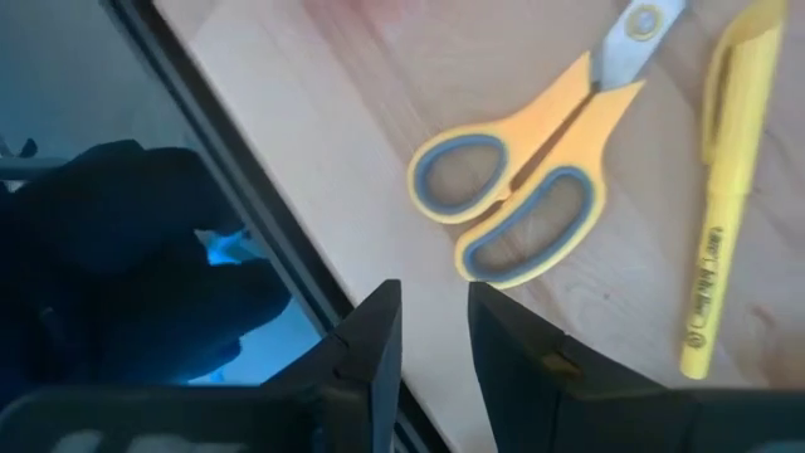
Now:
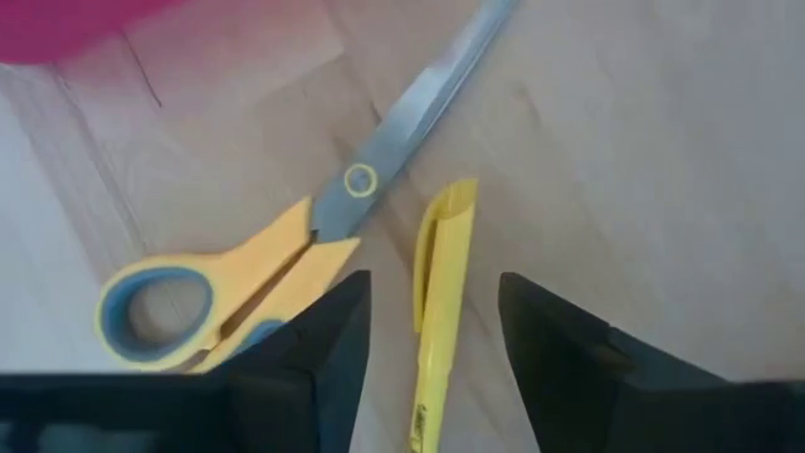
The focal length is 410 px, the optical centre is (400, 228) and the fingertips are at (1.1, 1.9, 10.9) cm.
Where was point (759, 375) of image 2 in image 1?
out of view
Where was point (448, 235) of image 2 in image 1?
[751, 58]
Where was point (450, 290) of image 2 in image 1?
[752, 113]
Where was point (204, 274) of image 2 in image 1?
[495, 136]
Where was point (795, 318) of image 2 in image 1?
out of view
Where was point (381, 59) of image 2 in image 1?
out of view
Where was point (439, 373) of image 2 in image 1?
[736, 196]
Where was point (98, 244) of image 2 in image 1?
[398, 130]
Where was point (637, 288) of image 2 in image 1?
out of view
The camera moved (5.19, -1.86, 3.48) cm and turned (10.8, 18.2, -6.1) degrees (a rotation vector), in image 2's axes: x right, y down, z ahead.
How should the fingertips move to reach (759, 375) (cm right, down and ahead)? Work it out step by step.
Match in image 1: out of view, so can't triangulate
Estimated depth ≈ 12.8 cm
Right of the camera ≈ 11.4 cm
Down from the camera ≈ 4.6 cm
From the fingertips = (right, down, depth) − fingertips = (11.4, 4.6, 12.8) − (1.1, 1.9, 10.9) = (10.3, 2.7, 1.9) cm
Between the fingers? no
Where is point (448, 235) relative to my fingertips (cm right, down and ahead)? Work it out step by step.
Match in image 1: (751, 58)
Lens distortion: small
Without the rotation = (751, 58) rotated by (-10.8, -18.2, 6.1) degrees = (567, 188)
Shift in x = 567 − 448 = 119 px
Pixels from centre = 567 − 400 = 167 px
Depth = (focal length × move right − pixels from centre × move ahead) ÷ shift = (410 × 5.19 − 167 × 3.48) ÷ 119 = (2127.9 − 581.16) ÷ 119 = 1546.74 ÷ 119 = 13.0 cm
Right of the camera = (x − centre x) × depth ÷ focal length = (448 − 400) × 13.0 ÷ 410 = 1.5 cm
Down from the camera = (y − centre y) × depth ÷ focal length = (235 − 228) × 13.0 ÷ 410 = 0.2 cm
From the fingertips = (right, down, depth) − fingertips = (1.5, 0.2, 13.0) − (1.1, 1.9, 10.9) = (0.4, -1.7, 2.1) cm
Between the fingers? no
